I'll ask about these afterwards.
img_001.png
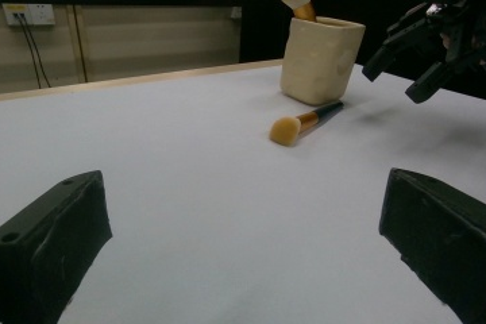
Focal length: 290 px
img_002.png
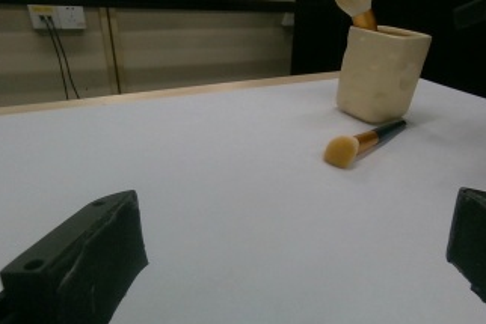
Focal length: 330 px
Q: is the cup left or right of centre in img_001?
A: right
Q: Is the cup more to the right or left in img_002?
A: right
